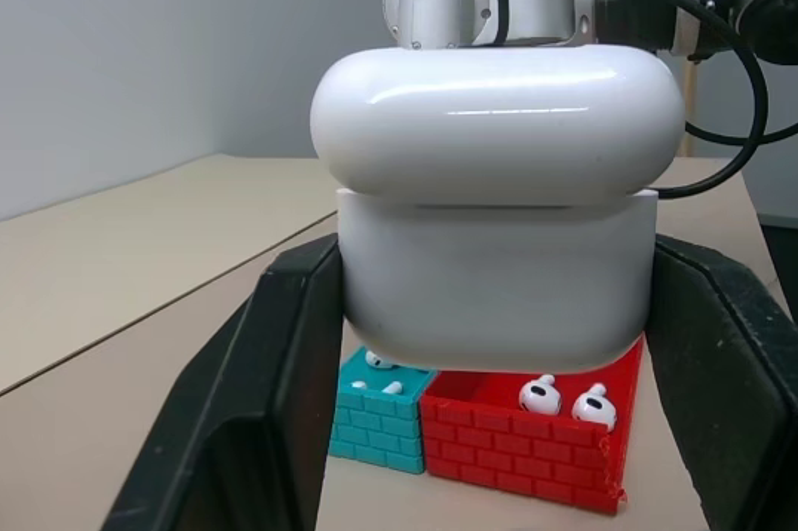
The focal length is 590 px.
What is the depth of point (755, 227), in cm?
45.7
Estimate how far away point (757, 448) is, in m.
0.062
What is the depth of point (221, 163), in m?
0.868
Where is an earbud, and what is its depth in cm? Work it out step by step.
Pixel: (540, 398)
Endpoints: (519, 395), (559, 395)
Apparent size = 559 − 519 = 40 px
Real size ≈ 1.7 cm
Distance from the camera = focal length × real size ÷ apparent size = 590 × 1.7 ÷ 40 = 25.1 cm
